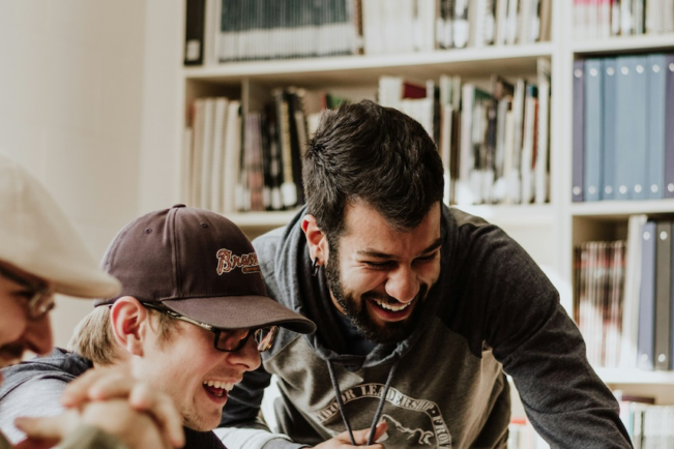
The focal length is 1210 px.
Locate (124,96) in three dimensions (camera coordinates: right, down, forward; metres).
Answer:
(-0.57, -0.34, 3.23)

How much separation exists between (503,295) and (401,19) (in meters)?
1.28

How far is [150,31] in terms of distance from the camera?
3.34 metres

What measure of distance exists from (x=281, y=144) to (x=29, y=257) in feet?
7.31

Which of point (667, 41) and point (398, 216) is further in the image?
point (667, 41)

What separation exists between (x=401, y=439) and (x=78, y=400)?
4.35 ft

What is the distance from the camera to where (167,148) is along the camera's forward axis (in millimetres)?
3295

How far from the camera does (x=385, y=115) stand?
207 cm

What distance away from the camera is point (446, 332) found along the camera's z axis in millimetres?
2131

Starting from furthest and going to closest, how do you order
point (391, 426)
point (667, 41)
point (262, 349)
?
point (667, 41) → point (391, 426) → point (262, 349)

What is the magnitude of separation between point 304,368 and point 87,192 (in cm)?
108

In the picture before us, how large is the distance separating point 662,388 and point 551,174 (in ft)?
1.88

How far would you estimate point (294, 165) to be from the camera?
3187mm

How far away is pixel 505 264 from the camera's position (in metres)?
2.07

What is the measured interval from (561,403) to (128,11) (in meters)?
1.78

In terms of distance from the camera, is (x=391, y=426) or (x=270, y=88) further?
(x=270, y=88)

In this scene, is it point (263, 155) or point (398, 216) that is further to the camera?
point (263, 155)

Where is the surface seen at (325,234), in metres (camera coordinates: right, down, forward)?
(-0.02, 0.02, 2.05)

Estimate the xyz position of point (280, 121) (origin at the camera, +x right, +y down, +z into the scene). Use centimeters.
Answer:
(-15, -27, 323)

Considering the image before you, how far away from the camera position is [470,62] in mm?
3096

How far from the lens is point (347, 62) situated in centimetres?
314

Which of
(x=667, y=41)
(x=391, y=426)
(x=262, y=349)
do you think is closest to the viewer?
(x=262, y=349)

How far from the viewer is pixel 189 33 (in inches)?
129
